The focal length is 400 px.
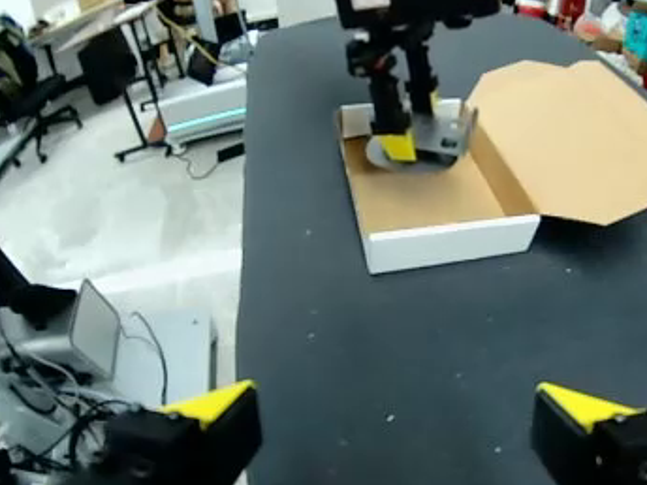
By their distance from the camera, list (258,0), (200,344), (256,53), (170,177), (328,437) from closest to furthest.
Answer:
(328,437) < (256,53) < (200,344) < (170,177) < (258,0)

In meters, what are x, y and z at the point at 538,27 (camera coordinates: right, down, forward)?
(0.486, -0.517, 0.726)

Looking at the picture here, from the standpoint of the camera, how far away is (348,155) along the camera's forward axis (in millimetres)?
427

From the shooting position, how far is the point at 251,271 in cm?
33.8

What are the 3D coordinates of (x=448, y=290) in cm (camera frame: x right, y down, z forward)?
(9.8, 3.8, 29.8)

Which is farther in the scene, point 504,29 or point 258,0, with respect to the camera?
point 258,0

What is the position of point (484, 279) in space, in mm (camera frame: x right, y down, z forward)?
(129, 30, 299)

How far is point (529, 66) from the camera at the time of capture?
1.217 ft

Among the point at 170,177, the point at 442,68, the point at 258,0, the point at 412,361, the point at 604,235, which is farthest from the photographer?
the point at 258,0

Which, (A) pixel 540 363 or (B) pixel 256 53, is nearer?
(A) pixel 540 363

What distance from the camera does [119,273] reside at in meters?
1.405

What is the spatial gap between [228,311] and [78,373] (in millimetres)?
531

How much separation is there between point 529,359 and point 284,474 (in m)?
0.188

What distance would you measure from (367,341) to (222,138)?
1844 mm

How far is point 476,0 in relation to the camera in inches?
8.13

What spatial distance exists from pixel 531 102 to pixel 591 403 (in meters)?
0.351

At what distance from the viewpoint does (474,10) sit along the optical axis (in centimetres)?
21.1

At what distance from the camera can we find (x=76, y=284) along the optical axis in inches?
37.28

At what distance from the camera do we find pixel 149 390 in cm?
96.1

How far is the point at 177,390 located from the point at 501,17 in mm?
1259

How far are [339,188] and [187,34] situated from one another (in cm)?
207.4

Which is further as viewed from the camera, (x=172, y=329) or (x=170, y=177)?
(x=170, y=177)

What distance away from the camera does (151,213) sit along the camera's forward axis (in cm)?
161.9
